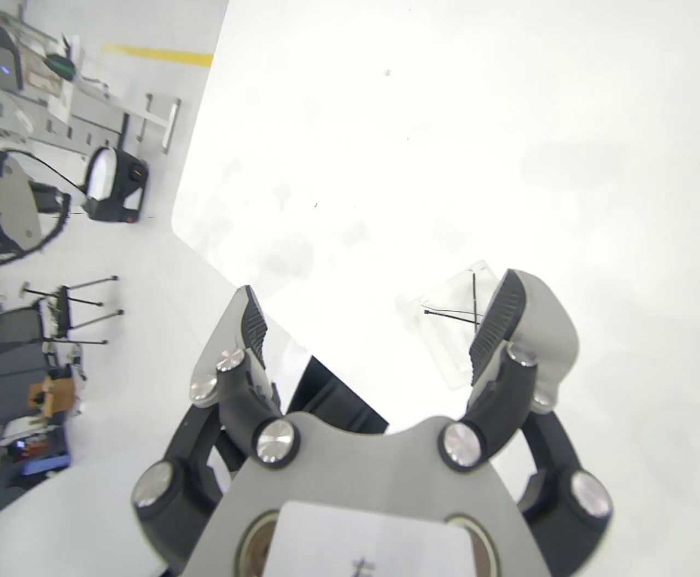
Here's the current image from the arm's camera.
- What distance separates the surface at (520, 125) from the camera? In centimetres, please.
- 25.0cm
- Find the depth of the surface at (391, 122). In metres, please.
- 0.328m
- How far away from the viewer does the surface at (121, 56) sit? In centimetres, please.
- 282.9cm
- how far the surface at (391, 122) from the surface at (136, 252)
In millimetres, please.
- 3241mm
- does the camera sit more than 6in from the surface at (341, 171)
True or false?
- true
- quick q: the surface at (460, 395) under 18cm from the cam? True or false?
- false
